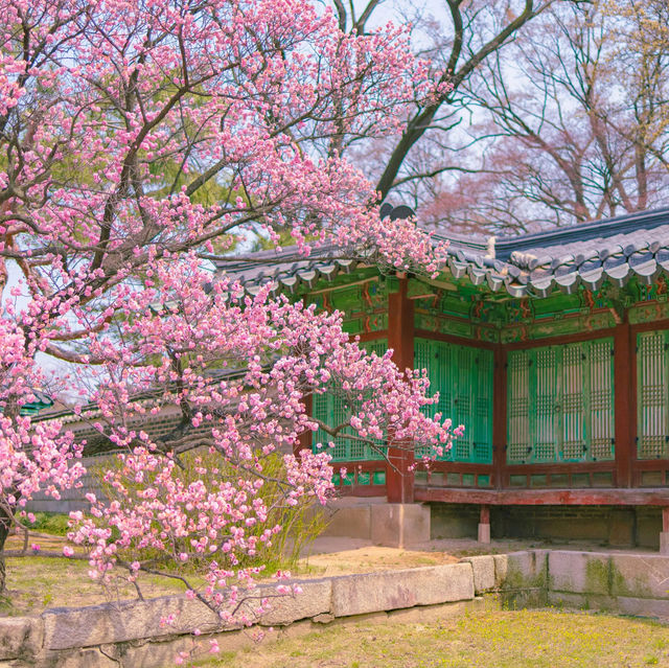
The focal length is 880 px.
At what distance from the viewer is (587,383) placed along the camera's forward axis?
35.0ft

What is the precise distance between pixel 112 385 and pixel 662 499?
19.7 ft

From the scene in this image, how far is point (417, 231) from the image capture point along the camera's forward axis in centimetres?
916

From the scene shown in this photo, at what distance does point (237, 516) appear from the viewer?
5305 millimetres

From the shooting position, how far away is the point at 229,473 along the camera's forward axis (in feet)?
27.5

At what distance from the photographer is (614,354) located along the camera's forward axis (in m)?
10.4

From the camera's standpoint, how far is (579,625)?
745 cm

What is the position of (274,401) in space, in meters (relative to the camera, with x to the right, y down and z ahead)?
(-0.53, 0.60, 7.79)

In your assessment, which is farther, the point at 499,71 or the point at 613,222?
the point at 499,71

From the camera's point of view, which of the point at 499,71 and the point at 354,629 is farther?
the point at 499,71

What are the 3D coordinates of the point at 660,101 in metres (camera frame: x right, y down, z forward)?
(6.86, -4.89, 18.61)

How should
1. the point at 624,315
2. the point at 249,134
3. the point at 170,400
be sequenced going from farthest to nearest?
1. the point at 624,315
2. the point at 249,134
3. the point at 170,400

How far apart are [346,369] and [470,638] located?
2346mm

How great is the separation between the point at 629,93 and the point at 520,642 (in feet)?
51.4

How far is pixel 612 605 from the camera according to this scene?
8148 mm

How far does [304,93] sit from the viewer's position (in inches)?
322

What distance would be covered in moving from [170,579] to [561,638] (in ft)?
10.3

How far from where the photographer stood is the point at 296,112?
26.9 feet

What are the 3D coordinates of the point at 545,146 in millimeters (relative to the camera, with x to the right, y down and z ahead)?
(5280, -4690, 22125)

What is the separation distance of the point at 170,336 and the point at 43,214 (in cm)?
393

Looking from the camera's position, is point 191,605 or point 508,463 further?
point 508,463

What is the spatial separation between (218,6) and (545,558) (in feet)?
19.5

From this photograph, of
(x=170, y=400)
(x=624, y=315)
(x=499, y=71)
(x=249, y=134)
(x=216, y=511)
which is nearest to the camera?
(x=216, y=511)
